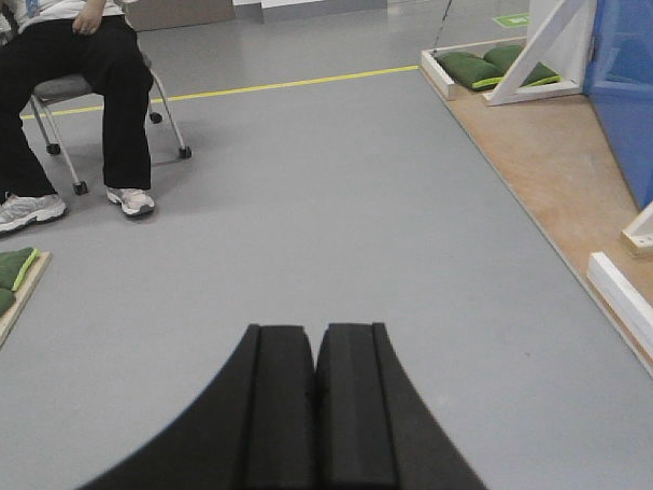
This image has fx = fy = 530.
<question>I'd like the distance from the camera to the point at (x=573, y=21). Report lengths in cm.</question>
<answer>The camera is 220.6 cm from the point at (x=573, y=21).</answer>
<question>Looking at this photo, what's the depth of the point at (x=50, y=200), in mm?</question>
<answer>1939 mm.</answer>
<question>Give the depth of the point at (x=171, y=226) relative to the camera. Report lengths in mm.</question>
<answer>Estimated at 1807 mm.</answer>
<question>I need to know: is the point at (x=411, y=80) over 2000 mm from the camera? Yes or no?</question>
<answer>yes</answer>
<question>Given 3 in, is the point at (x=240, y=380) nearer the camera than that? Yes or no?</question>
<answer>no</answer>
